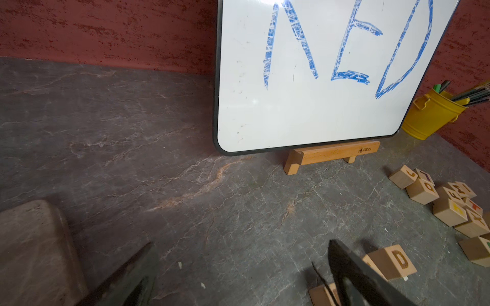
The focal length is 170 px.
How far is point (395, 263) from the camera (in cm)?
20.5
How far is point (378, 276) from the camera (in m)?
0.066
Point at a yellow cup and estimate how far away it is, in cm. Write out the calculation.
Position in the image: (432, 111)
Edge pixels: (424, 95), (442, 125)
Span in pixels = sqrt((442 - 424)**2 + (125 - 95)**2) = 35 px
Actual span ~ 9.7 cm
Depth = focal length * actual span / span in pixels = 170 * 9.7 / 35 = 47.1 cm
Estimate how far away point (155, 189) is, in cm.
21.2
